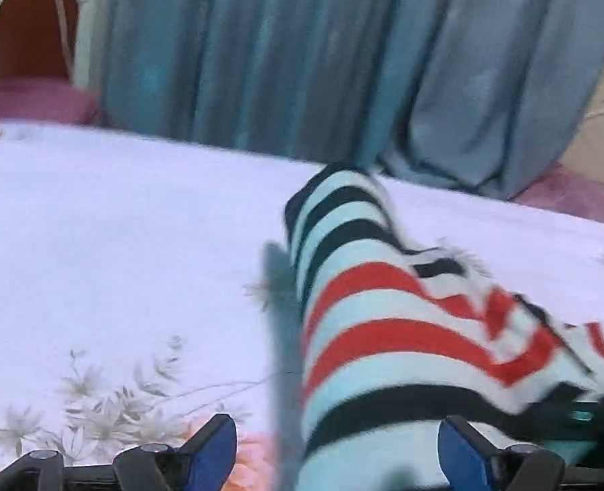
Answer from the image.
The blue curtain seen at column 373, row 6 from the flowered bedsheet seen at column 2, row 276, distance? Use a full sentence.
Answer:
A string stretched from the blue curtain seen at column 373, row 6 to the flowered bedsheet seen at column 2, row 276 would measure 1.37 m.
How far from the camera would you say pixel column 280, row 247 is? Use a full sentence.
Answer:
Pixel column 280, row 247 has a depth from the camera of 0.43 m.
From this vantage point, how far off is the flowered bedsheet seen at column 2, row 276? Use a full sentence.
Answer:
From the lens, the flowered bedsheet seen at column 2, row 276 is about 0.33 m away.
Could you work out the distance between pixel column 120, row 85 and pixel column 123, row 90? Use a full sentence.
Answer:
The 3D distance between pixel column 120, row 85 and pixel column 123, row 90 comes to 0.02 m.
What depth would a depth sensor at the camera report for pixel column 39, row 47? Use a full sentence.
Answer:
Pixel column 39, row 47 appears at a camera distance of 1.38 m.
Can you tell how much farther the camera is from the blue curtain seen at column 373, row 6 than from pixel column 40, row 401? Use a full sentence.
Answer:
Seen from the camera, the blue curtain seen at column 373, row 6 lies further off than pixel column 40, row 401 by about 1.15 m.
